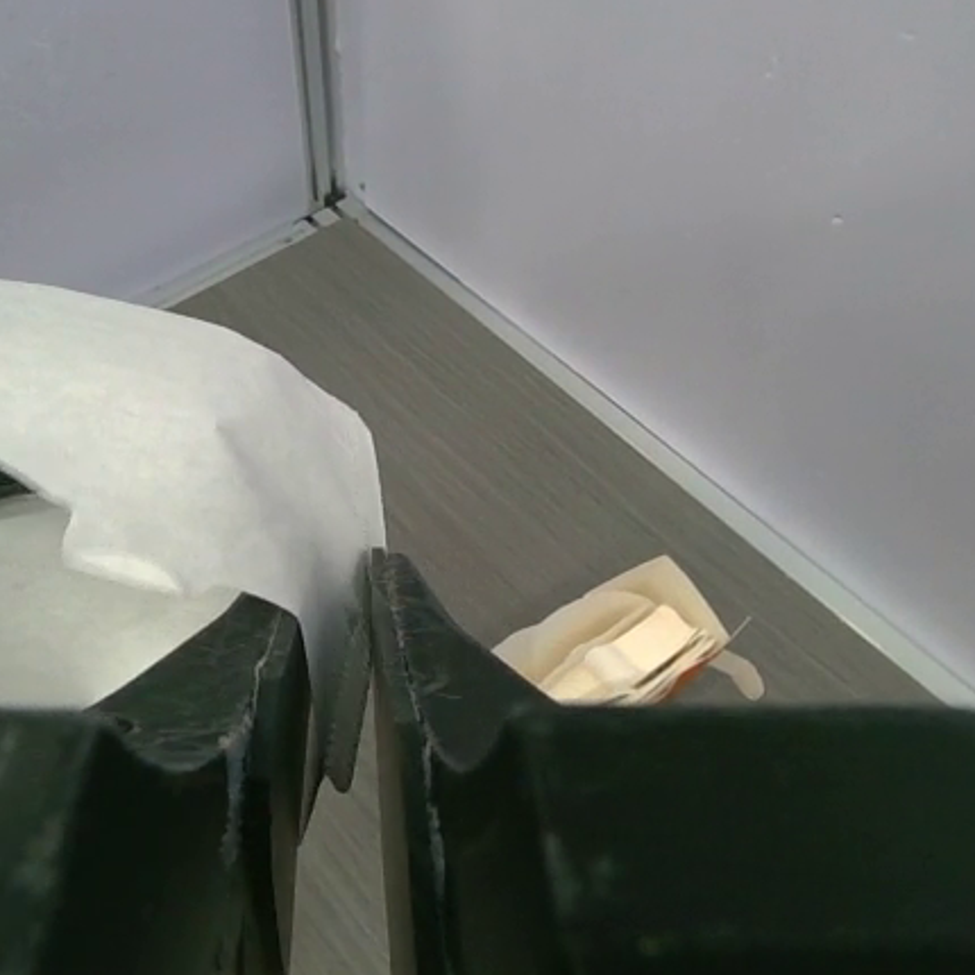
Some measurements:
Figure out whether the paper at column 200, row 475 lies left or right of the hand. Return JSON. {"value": "left"}
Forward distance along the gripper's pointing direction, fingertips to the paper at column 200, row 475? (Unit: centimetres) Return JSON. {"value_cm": 1.0}
